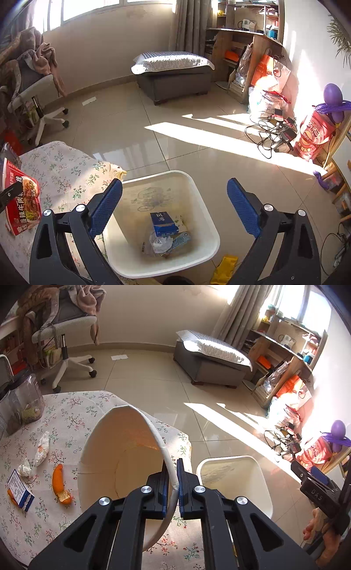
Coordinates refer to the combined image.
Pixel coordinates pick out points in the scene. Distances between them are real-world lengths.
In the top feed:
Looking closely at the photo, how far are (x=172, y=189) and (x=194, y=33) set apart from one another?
1616 millimetres

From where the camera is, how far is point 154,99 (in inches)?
40.75

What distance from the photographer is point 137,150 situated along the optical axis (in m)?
0.72

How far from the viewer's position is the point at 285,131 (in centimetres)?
67.7

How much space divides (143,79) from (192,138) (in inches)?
29.35

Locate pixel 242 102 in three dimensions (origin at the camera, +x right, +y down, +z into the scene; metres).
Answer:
(0.631, -0.385, 1.129)

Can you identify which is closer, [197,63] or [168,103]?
[197,63]

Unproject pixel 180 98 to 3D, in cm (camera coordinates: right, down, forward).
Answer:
(4.4, -39.7, 115.9)

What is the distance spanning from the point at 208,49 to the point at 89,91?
156.8cm

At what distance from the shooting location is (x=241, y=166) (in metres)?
0.64

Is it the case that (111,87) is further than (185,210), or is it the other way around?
(111,87)

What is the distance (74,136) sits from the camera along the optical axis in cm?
80.8

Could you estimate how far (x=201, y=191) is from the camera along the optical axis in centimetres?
55.3

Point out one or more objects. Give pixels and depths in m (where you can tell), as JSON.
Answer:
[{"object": "windows", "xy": [87, 8]}, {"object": "tiled floor", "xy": [198, 135], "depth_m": 0.808}]

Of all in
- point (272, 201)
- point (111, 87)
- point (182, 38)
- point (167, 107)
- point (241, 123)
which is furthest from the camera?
point (111, 87)

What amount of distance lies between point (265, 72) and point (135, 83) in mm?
1403

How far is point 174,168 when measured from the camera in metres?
0.64

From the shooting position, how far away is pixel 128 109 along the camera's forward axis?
3.425ft
